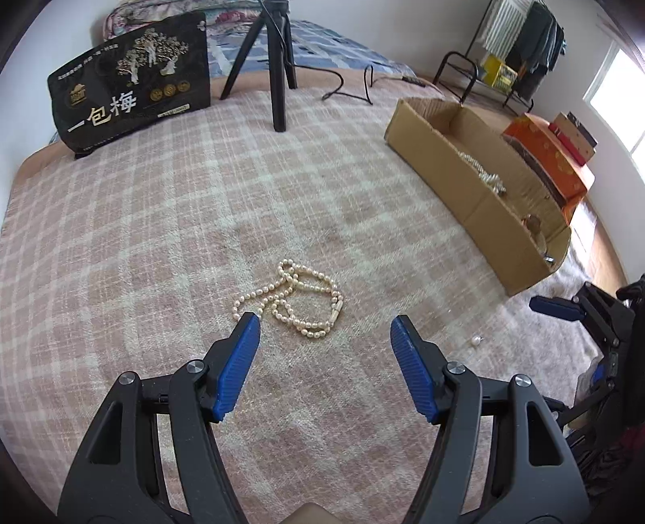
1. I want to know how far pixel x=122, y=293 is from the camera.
From the lens, pixel x=122, y=293 is about 14.3 centimetres away.
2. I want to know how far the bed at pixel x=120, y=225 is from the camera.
From the lens, the bed at pixel x=120, y=225 is about 16.9 centimetres away.
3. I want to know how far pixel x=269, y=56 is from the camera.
From the lens, pixel x=269, y=56 is about 21.9 centimetres away.
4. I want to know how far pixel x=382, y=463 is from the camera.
From the lens, pixel x=382, y=463 is about 12.2 centimetres away.
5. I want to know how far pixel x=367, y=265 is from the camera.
From the lens, pixel x=367, y=265 is about 19.5 centimetres away.
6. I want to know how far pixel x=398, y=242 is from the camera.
From the lens, pixel x=398, y=242 is about 21.3 centimetres away.
